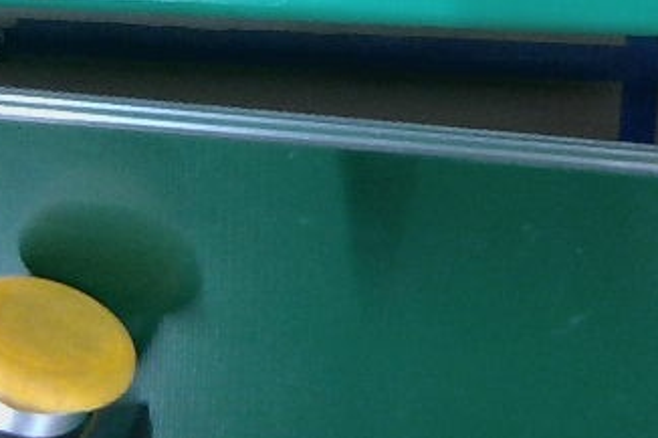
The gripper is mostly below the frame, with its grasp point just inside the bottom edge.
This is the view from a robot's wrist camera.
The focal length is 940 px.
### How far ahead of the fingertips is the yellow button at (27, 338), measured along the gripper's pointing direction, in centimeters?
3.2 cm

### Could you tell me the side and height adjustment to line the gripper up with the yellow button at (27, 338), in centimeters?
Left by 8.0 cm; up by 0.1 cm

